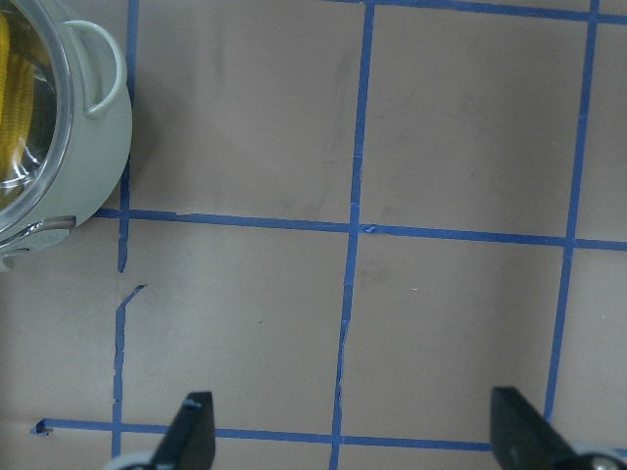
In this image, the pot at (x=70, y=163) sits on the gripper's left.
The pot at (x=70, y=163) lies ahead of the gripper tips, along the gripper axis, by 0.205 m.
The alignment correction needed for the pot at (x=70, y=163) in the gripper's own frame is 0.206 m left and 0.094 m up.
